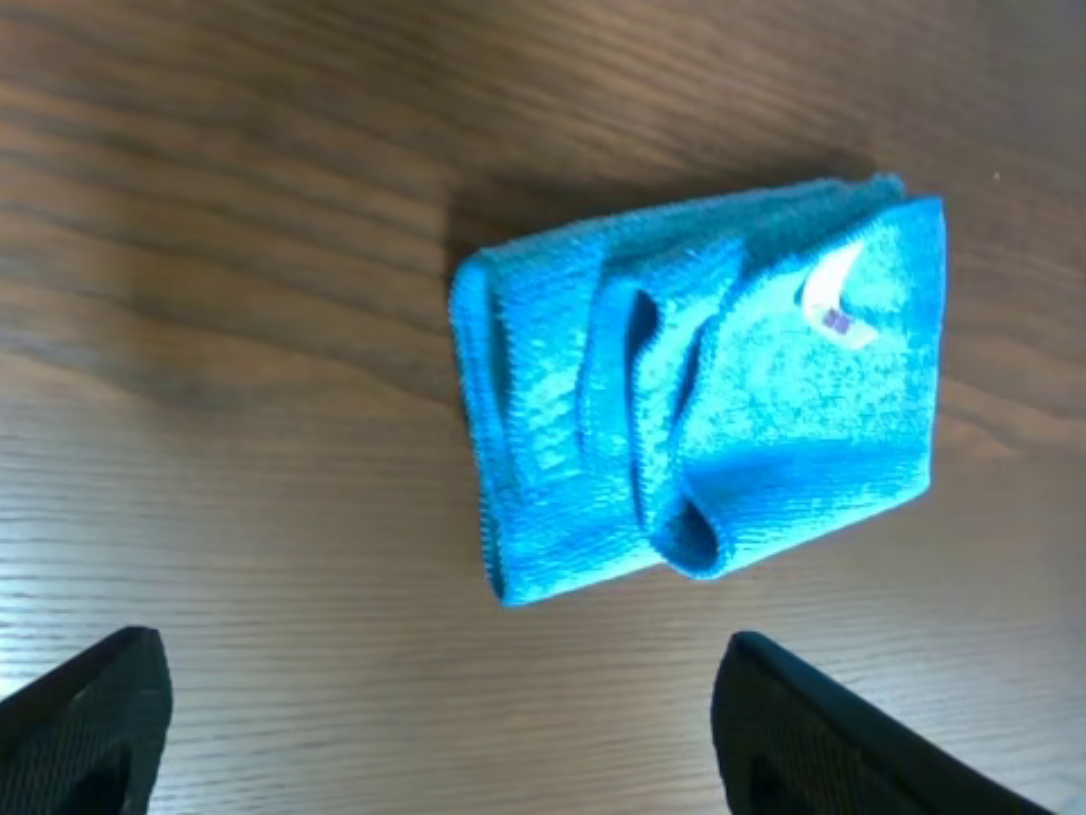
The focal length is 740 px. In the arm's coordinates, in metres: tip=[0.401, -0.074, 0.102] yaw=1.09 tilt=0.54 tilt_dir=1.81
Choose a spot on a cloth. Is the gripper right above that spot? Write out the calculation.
Cloth: at (697, 338)
Spot straight below the gripper: (259, 491)
Gap right in the picture ≈ 0.106 m
Gap up in the picture ≈ 0.043 m
Picture right, in the arm's axes = (cos(yaw), sin(yaw)) = (cos(1.09), sin(1.09)) = (0.462, 0.887)
Picture up, in the arm's axes = (-sin(yaw), cos(yaw)) = (-0.887, 0.462)
Move = gap right × picture right + gap up × picture up = 0.106 × (0.462, 0.887) + 0.043 × (-0.887, 0.462) = (0.011, 0.114) m
New position = tip + move = (0.401, -0.074) + (0.011, 0.114) = (0.412, 0.040) m
Distance to move = √(0.011² + 0.114²) = 0.115 m
Lined up (within 0.02 m)? 0.115 ≥ 0.02, so no
